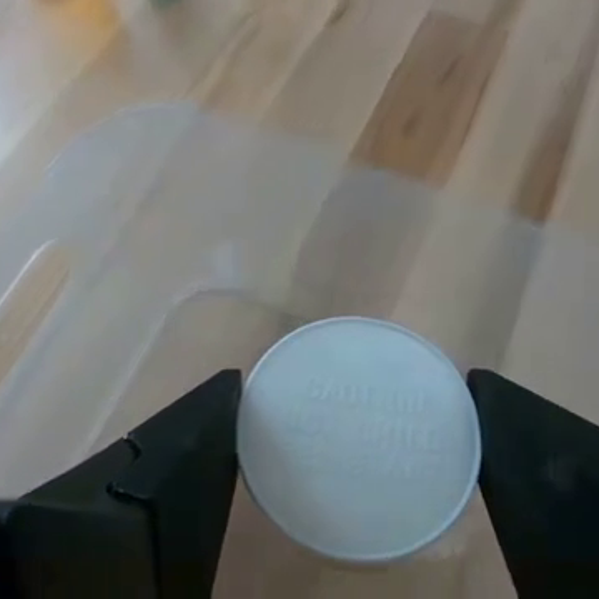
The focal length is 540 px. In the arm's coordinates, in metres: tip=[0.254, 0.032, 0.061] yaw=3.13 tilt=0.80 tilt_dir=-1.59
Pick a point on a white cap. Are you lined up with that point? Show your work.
White cap: at (358, 416)
Where the gripper would land if it went straight down: (361, 397)
Error right in the image ≈ -0.002 m
Error up in the image ≈ -0.007 m
Image right, in the arm's axes = (cos(yaw), sin(yaw)) = (cos(3.13), sin(3.13)) = (-1.000, 0.012)
Image up, in the arm's axes = (-sin(yaw), cos(yaw)) = (-0.012, -1.000)
Move = error right × image right + error up × image up = -0.002 × (-1.000, 0.012) + (-0.007) × (-0.012, -1.000) = (0.002, 0.007) m
New position = tip + move = (0.254, 0.032) + (0.002, 0.007) = (0.256, 0.039) m
Length of the move = √(0.002² + 0.007²) = 0.007 m
Lined up (within 0.02 m)? 0.007 < 0.02, so yes
